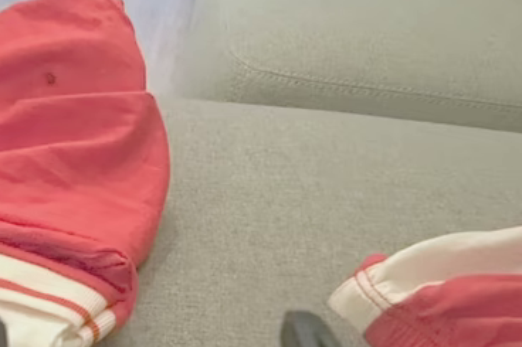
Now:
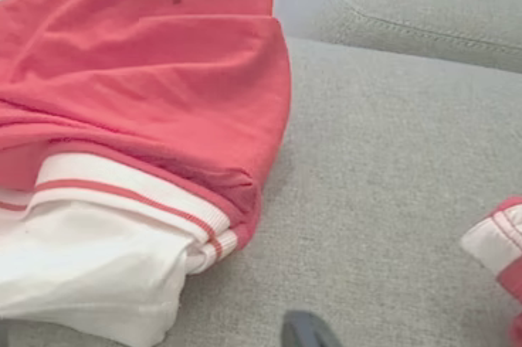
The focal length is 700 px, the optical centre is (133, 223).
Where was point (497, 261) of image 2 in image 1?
[360, 320]
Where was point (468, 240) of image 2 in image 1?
[335, 300]
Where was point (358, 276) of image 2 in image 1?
[240, 341]
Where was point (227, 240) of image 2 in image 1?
[105, 320]
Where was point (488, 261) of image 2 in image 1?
[353, 320]
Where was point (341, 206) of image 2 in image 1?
[224, 269]
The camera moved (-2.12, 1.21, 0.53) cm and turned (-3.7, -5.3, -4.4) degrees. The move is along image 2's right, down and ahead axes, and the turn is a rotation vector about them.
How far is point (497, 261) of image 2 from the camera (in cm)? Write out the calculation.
Same point in image 1: (360, 320)
Lens distortion: small
With the camera's turn undone = (360, 320) rotated by (3.7, 5.3, 4.4) degrees = (425, 297)
Disparity in x = 425 - 497 = -72 px
Pixels from centre = 425 - 133 = 292 px
Depth = (focal length · move right - pixels from centre · move ahead) / disparity = (700 · (-2.12) - 292 · 0.53) / (-72) = (-1484 - 154.76) / (-72) = -1638.76 / (-72) = 22.8 cm
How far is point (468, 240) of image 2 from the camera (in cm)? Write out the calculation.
Same point in image 1: (335, 300)
Lens distortion: small
With the camera's turn undone = (335, 300) rotated by (3.7, 5.3, 4.4) degrees = (401, 274)
Disparity in x = 401 - 468 = -67 px
Pixels from centre = 401 - 133 = 268 px
Depth = (focal length · move right - pixels from centre · move ahead) / disparity = (700 · (-2.12) - 268 · 0.53) / (-67) = (-1484 - 142.04) / (-67) = -1626.04 / (-67) = 24.3 cm
